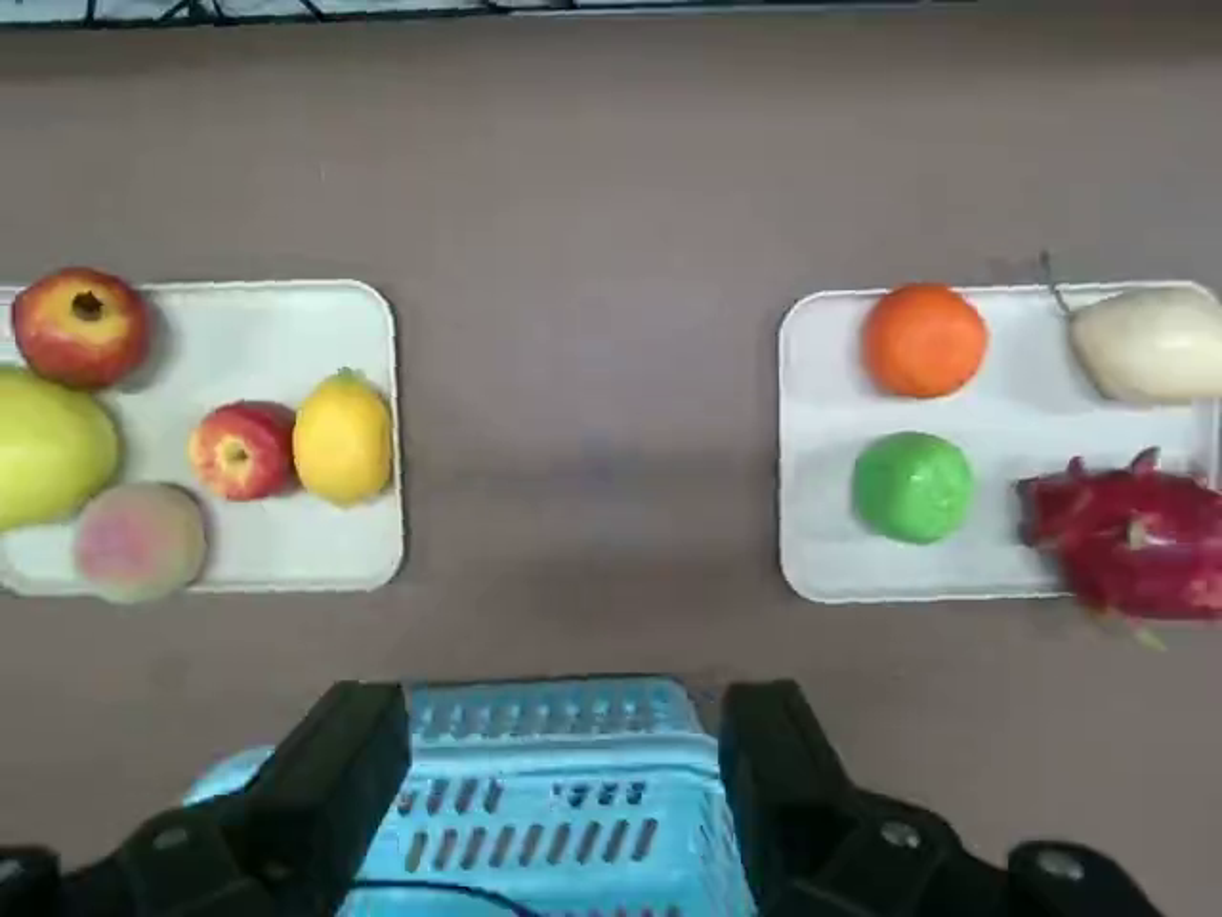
Left or right: which way does the light blue basket seen at (592,765) travel to reach the orange seen at (923,335) in this shot?

Right

Which side of the lemon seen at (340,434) is the orange seen at (923,335) on in the image, left or right?

Right

In relation to the red apple seen at (83,325), is the orange seen at (923,335) right or left in the image?

Right

Taking the lemon as the fixed target, in which direction, right or left, must the green apple seen at (58,434) travel within the frame?

Right

